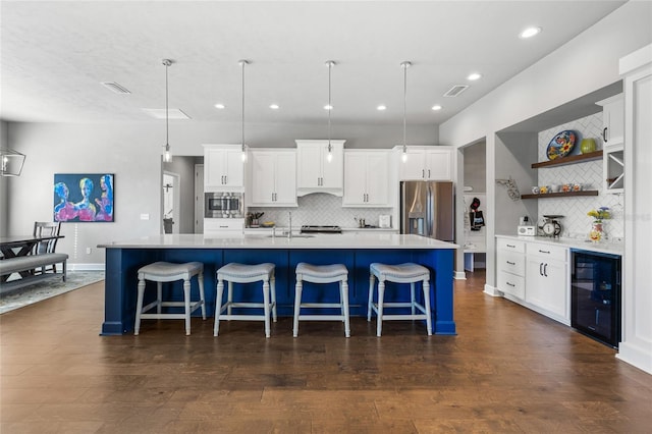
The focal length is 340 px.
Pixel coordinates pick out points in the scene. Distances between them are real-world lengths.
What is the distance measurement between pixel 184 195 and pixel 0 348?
17.2 feet

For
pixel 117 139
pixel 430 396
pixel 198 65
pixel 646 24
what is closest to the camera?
pixel 430 396

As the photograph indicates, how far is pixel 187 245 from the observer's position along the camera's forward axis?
3129 mm

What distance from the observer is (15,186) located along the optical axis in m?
6.48

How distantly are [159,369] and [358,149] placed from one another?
4.85 meters

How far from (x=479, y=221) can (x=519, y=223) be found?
2.07m

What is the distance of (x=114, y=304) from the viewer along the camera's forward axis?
3209mm

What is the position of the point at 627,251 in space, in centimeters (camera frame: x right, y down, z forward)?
(235, 27, 264)

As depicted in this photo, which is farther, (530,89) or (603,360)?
(530,89)

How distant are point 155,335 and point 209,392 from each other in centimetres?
132

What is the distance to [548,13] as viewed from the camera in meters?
2.87

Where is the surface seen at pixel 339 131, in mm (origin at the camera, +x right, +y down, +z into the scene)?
(268, -1660, 6598)

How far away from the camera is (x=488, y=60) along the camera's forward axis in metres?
3.77

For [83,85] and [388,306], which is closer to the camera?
[388,306]

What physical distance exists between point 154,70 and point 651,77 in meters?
4.74

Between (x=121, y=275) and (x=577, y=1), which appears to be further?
(x=121, y=275)

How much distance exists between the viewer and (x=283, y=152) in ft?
20.1

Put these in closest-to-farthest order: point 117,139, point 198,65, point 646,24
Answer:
1. point 646,24
2. point 198,65
3. point 117,139

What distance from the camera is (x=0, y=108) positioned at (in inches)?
220

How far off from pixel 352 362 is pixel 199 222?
6606 millimetres

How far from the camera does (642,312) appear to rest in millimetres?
2531

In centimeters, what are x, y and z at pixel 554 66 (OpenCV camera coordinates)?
(239, -157, 354)

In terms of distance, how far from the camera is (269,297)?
11.2ft
